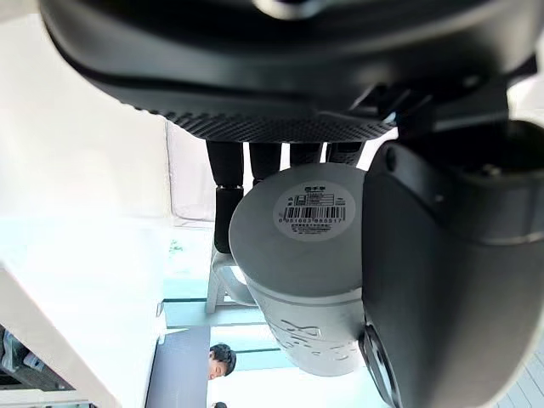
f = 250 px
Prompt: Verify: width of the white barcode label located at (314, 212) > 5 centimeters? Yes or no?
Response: No.

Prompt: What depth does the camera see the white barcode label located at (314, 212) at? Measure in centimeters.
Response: The white barcode label located at (314, 212) sits about 9.2 centimeters away.

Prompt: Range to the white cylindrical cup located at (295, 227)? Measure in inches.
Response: About 3.5 inches.

